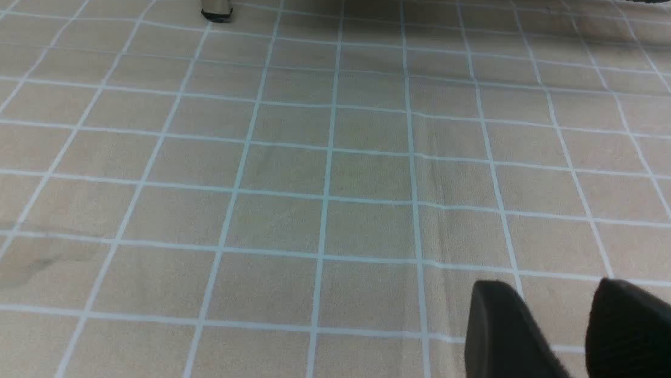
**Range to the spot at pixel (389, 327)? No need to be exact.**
Approx. 236 millimeters

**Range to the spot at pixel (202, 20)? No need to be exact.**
Approx. 404 millimeters

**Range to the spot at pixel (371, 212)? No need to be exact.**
Approx. 282 millimeters

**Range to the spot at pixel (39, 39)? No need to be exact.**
Approx. 372 millimeters

